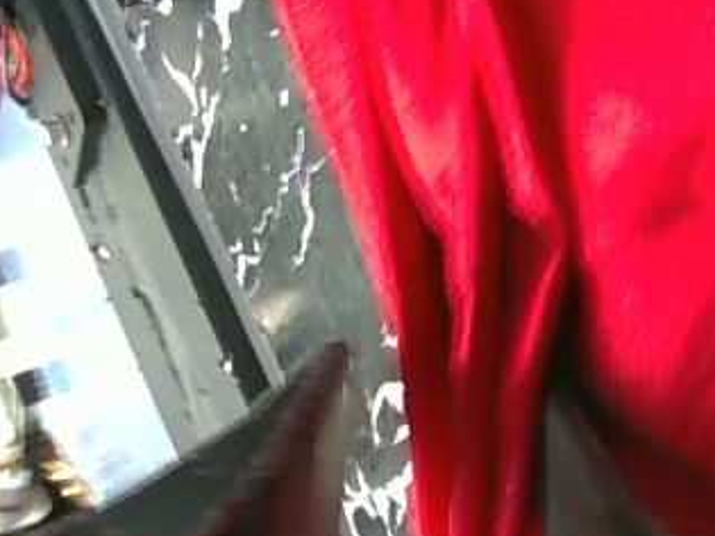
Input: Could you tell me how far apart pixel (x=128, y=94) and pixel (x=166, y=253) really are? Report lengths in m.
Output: roughly 0.058m
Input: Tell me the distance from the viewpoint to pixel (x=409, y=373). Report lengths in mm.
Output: About 137mm.
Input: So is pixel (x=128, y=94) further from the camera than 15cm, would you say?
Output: Yes.
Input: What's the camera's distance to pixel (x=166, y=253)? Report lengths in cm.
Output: Roughly 33.3cm from the viewpoint.
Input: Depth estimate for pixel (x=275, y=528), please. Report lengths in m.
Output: Close to 0.088m.
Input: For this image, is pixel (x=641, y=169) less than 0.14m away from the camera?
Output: Yes.
